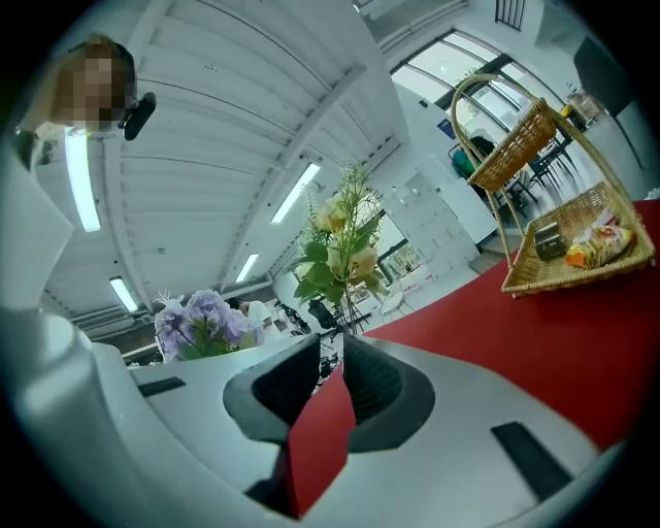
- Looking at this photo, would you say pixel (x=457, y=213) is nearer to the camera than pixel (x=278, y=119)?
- No.
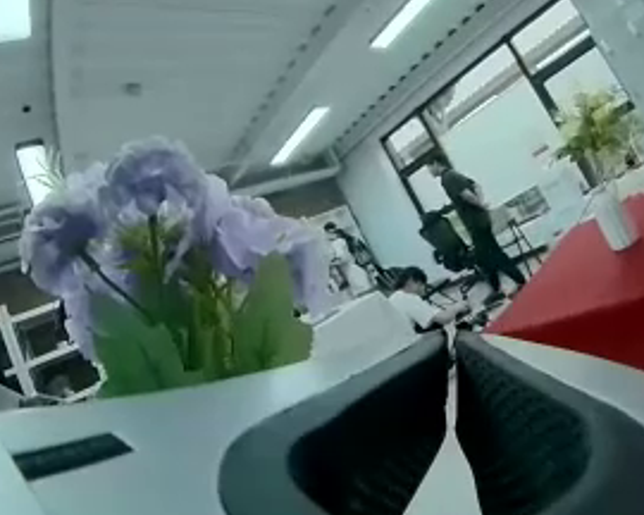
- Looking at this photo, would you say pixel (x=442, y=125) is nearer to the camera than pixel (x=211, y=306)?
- No.
